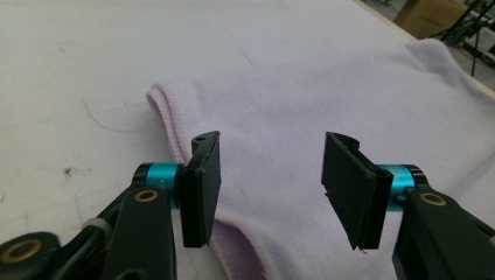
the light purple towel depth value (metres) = 0.273
